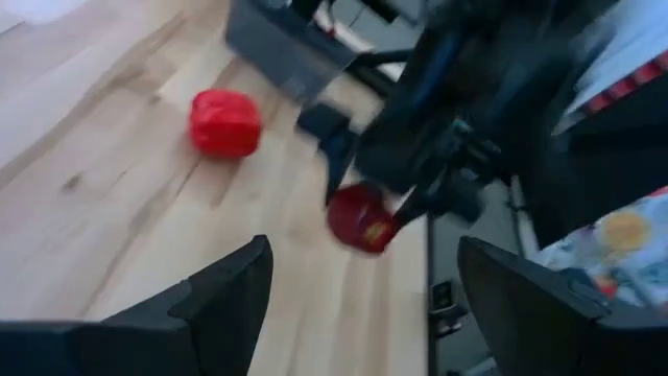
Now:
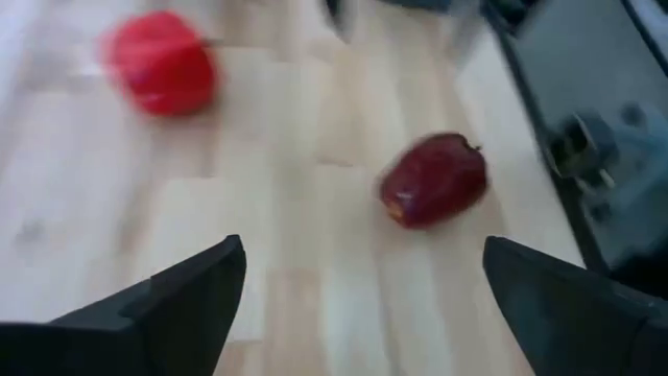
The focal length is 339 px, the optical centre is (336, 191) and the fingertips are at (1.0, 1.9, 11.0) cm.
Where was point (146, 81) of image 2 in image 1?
[207, 127]
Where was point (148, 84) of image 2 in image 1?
[207, 129]
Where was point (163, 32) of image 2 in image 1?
[238, 108]
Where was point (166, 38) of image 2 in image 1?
[238, 112]
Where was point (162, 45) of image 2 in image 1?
[233, 115]
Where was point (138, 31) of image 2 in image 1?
[222, 100]
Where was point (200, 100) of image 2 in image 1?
[234, 155]
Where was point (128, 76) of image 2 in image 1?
[198, 119]
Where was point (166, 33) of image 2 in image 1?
[239, 110]
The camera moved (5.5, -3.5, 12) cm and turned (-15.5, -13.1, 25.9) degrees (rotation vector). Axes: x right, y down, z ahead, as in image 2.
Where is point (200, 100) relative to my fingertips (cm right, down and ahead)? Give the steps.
Same point in image 1: (234, 155)
Lens distortion: small
With the camera's turn undone = (234, 155) rotated by (15.5, 13.1, -25.9) degrees = (283, 97)
Parallax in x = 283 - 200 = 83 px
Pixels from centre = 283 - 336 = -53 px
Depth = (focal length * move right - pixels from centre * move ahead) / parallax = (339 * 5.5 - (-53) * 12) / 83 = (1864.5 - (-636)) / 83 = 2500.5 / 83 = 30.1 cm
Right of the camera = (x - centre x) * depth / focal length = (200 - 336) * 30.1 / 339 = -12.1 cm
Down from the camera = (y - centre y) * depth / focal length = (100 - 191) * 30.1 / 339 = -8.1 cm
From the fingertips = (right, down, depth) - fingertips = (-12.1, -8.1, 30.1) - (1.0, 1.9, 11.0) = (-13.1, -10.0, 19.1) cm
If I closed now, would that point be between the fingertips? no
